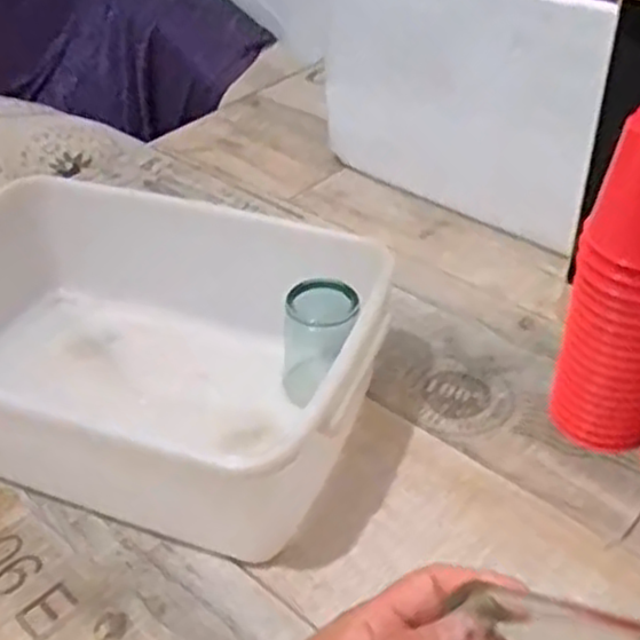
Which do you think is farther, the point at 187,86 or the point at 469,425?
the point at 187,86

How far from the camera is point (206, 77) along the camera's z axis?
1.122 meters

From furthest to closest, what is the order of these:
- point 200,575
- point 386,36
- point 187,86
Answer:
point 187,86 > point 386,36 > point 200,575

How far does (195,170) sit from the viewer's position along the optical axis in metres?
0.795

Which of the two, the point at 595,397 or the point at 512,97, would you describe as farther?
the point at 512,97

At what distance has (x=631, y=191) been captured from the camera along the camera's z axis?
1.390 ft

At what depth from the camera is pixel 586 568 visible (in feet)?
1.517

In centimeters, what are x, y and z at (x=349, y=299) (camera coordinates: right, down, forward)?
(1.9, -1.3, 53.1)

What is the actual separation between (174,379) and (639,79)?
1.107 ft

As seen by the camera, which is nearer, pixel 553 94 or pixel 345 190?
pixel 553 94

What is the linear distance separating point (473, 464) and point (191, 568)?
7.21 inches

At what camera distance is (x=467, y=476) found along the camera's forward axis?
51.2 cm

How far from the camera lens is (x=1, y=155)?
3.050 feet

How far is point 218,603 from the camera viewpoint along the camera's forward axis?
1.463ft

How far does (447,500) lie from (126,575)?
0.190 metres

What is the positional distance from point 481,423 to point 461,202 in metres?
0.270

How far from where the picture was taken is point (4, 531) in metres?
0.483

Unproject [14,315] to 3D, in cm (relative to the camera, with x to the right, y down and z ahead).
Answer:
(-22.3, -0.3, 59.9)

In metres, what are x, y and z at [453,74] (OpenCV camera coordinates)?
(0.112, -0.206, 0.700)

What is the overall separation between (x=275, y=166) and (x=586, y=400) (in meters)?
0.402

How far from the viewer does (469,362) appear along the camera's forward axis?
58.9 cm

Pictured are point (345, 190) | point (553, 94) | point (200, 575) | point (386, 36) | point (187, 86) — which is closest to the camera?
point (200, 575)

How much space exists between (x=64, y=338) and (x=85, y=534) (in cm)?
18.4
